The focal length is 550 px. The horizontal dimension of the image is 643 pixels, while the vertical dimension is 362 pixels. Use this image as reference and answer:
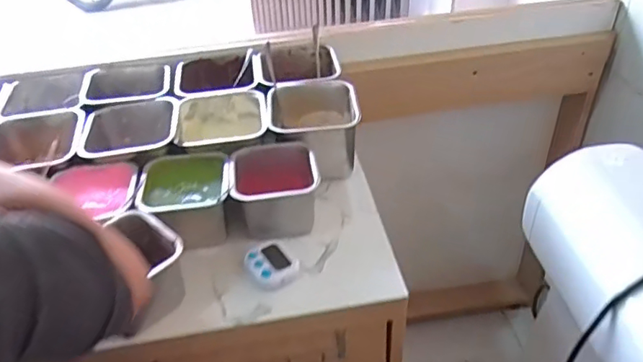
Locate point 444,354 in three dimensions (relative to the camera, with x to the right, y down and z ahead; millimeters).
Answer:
(346, 489, 1539)

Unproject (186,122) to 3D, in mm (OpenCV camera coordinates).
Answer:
(-217, -94, 875)

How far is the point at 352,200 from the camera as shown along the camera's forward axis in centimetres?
83.3

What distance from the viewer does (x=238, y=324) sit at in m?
0.67

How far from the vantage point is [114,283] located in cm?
33.1

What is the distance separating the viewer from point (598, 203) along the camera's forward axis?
718 mm

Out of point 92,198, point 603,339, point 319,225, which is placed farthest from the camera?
point 319,225

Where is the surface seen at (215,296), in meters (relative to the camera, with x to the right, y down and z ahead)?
(-0.136, 0.148, 0.701)

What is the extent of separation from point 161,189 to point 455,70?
616 mm

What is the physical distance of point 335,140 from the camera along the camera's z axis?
0.82 m

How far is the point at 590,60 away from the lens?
1.10 m

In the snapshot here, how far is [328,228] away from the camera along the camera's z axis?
789 mm

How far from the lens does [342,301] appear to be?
0.69m

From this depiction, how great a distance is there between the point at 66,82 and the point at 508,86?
851 mm

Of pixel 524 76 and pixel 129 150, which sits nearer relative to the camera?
pixel 129 150

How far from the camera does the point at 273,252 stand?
0.73 metres

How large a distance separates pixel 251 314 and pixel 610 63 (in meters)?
0.90

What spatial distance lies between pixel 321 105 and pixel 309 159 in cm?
17.6

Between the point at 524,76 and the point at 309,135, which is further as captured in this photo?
the point at 524,76

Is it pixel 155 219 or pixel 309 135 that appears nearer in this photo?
pixel 155 219

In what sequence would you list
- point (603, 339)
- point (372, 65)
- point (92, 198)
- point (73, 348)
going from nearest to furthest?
point (73, 348) < point (603, 339) < point (92, 198) < point (372, 65)

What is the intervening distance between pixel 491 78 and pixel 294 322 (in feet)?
2.19

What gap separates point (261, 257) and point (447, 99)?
575 mm
